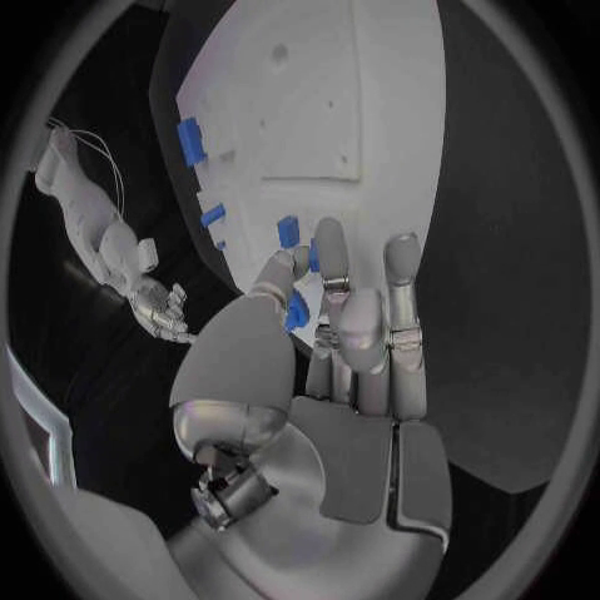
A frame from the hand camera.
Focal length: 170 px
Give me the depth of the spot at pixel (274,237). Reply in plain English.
Looking through the camera, the spot at pixel (274,237) is about 20.9 centimeters away.

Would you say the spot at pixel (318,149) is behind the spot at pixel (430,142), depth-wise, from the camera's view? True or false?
true

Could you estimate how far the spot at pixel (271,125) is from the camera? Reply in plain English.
Along the camera's viewing axis, the spot at pixel (271,125) is 12.1 centimeters out.

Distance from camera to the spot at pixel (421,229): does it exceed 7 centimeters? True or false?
true

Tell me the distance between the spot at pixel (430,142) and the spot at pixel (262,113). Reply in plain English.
A straight line from the spot at pixel (430,142) to the spot at pixel (262,113) would be 13.6 centimeters long.

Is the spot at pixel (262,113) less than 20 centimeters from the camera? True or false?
true

